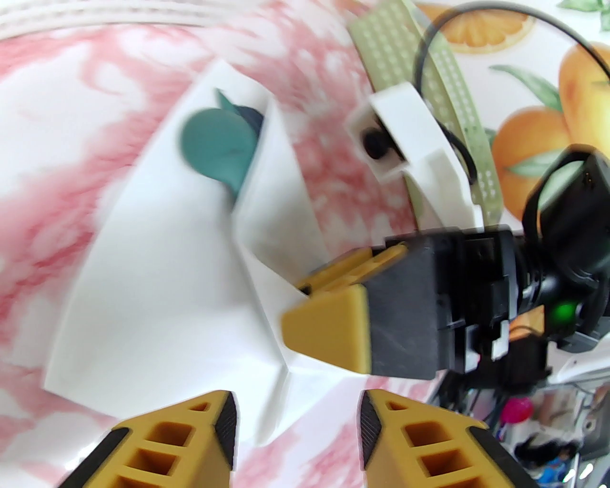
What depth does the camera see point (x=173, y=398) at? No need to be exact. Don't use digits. one hundred twenty-five millimetres
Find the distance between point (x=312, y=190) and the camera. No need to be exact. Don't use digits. two hundred sixteen millimetres
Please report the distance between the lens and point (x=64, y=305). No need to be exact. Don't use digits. ninety-nine millimetres
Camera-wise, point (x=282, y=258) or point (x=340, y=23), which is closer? point (x=282, y=258)
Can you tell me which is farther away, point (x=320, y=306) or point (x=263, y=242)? point (x=263, y=242)
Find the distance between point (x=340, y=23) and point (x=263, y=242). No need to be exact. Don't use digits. two hundred ninety-six millimetres
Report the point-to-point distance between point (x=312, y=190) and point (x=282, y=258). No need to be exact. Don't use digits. sixty millimetres
